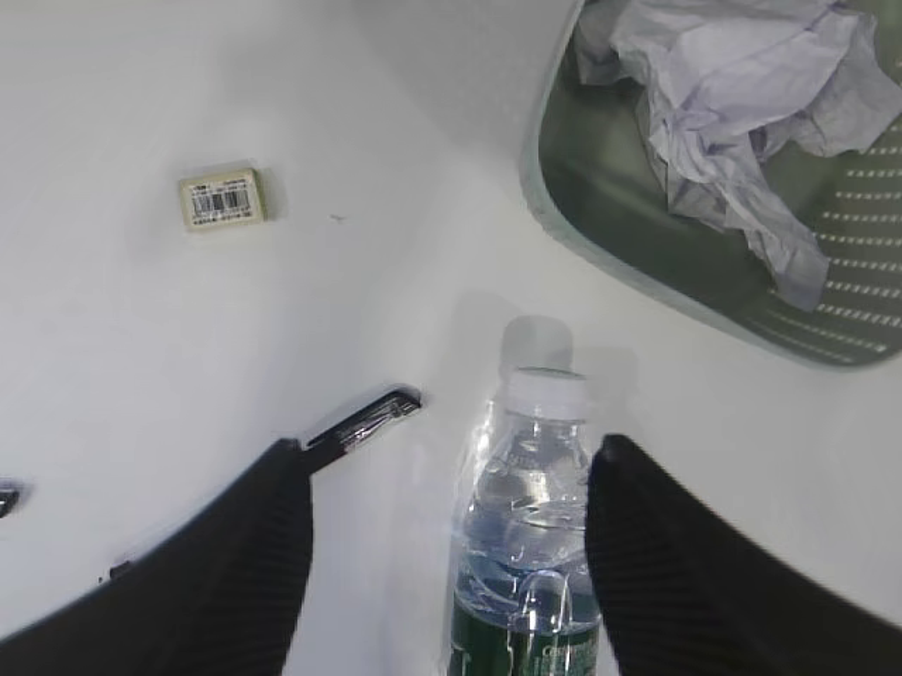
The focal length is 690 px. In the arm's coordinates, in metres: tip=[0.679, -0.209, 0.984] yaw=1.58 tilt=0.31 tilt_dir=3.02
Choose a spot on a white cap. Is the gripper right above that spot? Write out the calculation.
White cap: at (540, 393)
Spot straight below the gripper: (422, 317)
Gap right in the image: about 0.046 m
Gap up in the image: about -0.025 m
Image right, in the arm's axes = (cos(yaw), sin(yaw)) = (cos(1.58), sin(1.58)) = (-0.009, 1.000)
Image up, in the arm's axes = (-sin(yaw), cos(yaw)) = (-1.000, -0.009)
Move = gap right * image right + gap up * image up = 0.046 * (-0.009, 1.000) + (-0.025) * (-1.000, -0.009) = (0.025, 0.046) m
New position = tip + move = (0.679, -0.209) + (0.025, 0.046) = (0.704, -0.163) m
Distance to move = sqrt(0.025^2 + 0.046^2) = 0.052 m
Lined up (within 0.02 m)? 0.052 >= 0.02, so no
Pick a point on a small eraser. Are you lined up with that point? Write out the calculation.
Small eraser: at (217, 200)
Spot straight below the gripper: (422, 317)
Gap right in the image: about -0.086 m
Gap up in the image: about 0.051 m
Image right, in the arm's axes = (cos(yaw), sin(yaw)) = (cos(1.58), sin(1.58)) = (-0.009, 1.000)
Image up, in the arm's axes = (-sin(yaw), cos(yaw)) = (-1.000, -0.009)
Move = gap right * image right + gap up * image up = -0.086 * (-0.009, 1.000) + 0.051 * (-1.000, -0.009) = (-0.050, -0.086) m
New position = tip + move = (0.679, -0.209) + (-0.050, -0.086) = (0.629, -0.295) m
Distance to move = sqrt((-0.050)^2 + (-0.086)^2) = 0.099 m
Lined up (within 0.02 m)? 0.099 >= 0.02, so no
